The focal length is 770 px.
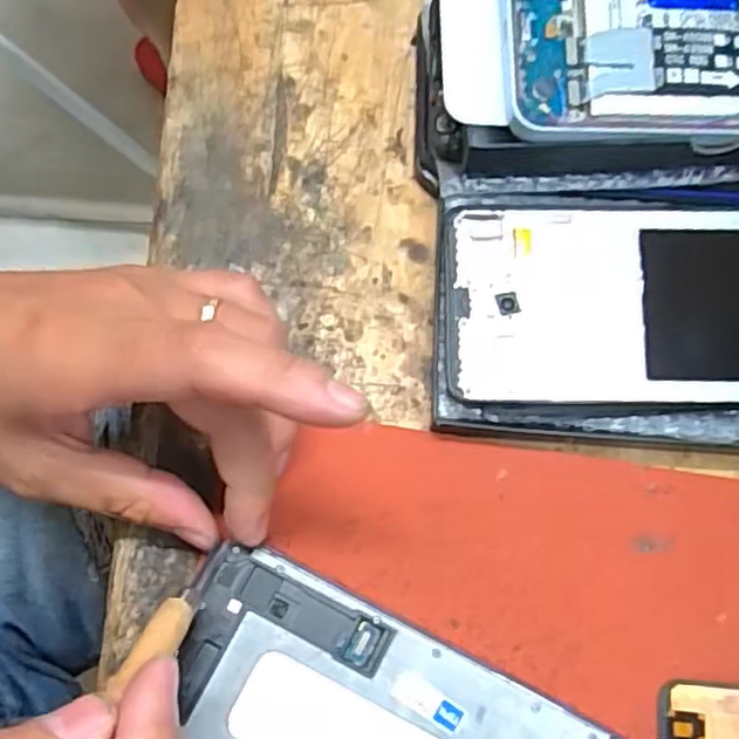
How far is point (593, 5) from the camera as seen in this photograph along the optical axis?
0.942ft

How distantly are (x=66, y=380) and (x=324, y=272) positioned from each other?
0.409 ft

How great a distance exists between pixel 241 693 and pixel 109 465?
0.09 m

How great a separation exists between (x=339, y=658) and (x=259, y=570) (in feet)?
0.13

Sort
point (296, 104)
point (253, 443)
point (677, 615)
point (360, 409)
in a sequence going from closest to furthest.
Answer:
point (360, 409) < point (253, 443) < point (677, 615) < point (296, 104)

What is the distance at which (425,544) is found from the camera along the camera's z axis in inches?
10.45

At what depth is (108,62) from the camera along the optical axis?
1.17 metres

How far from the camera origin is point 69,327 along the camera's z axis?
208mm

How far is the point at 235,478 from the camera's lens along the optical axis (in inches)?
9.33

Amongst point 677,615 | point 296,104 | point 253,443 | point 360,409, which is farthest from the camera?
point 296,104

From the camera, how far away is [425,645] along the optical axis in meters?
0.25

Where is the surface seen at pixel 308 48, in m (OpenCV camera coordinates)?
(-0.026, -0.129, 0.340)

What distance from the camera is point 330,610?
249mm

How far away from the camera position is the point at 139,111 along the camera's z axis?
1.21 meters

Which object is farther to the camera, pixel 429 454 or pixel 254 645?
pixel 429 454

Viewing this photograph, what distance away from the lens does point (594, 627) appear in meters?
0.26

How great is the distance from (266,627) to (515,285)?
148 mm

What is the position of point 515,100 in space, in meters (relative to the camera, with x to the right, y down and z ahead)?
(0.048, -0.088, 0.279)

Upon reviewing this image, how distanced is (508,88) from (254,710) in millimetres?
224

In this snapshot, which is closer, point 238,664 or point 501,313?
point 238,664

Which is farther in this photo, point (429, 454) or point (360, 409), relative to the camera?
point (429, 454)

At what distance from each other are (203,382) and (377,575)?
0.336ft

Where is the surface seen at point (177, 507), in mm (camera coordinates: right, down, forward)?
(-63, 46, 246)
